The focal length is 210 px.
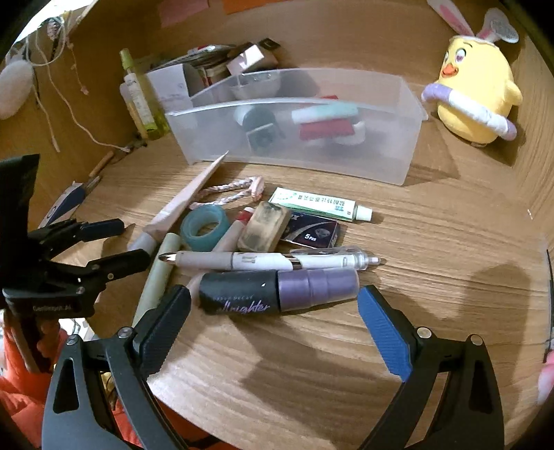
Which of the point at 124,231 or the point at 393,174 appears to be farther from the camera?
the point at 124,231

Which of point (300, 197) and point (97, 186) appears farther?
point (97, 186)

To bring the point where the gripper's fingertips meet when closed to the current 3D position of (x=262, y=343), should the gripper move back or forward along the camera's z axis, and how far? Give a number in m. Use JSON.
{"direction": "back", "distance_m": 0.018}

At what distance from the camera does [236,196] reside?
0.173 meters

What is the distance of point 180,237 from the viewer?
6.43 inches

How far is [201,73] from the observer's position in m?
0.292

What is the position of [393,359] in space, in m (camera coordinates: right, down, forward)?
(0.047, 0.051, 0.062)

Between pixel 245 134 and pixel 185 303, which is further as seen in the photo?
pixel 245 134

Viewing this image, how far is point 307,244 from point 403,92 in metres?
0.222

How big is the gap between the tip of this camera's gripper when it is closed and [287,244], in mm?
35

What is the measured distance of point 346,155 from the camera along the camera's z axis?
0.170 meters

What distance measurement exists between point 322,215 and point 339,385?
11.6 cm

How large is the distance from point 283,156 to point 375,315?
0.537 feet

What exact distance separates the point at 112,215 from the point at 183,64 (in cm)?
25.8

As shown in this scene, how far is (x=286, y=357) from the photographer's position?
104 millimetres

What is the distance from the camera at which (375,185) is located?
174 millimetres

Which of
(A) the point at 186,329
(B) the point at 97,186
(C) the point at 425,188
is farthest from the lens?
(B) the point at 97,186

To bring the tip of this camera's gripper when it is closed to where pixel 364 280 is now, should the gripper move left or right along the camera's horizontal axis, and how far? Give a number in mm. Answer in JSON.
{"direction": "right", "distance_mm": 56}

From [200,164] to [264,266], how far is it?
18.6 cm

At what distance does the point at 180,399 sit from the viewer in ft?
0.301

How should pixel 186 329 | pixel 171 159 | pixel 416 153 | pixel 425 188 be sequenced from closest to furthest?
1. pixel 186 329
2. pixel 425 188
3. pixel 416 153
4. pixel 171 159

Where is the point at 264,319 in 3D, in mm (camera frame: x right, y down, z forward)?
(-5, 54, 121)

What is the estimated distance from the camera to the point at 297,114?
0.154 meters

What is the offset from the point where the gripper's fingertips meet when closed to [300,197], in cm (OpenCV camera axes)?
(2.0, -6.2, 3.4)

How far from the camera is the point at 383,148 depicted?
14.7 cm

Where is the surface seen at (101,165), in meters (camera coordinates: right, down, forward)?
(-0.391, -0.147, 0.355)

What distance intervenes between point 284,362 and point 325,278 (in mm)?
53
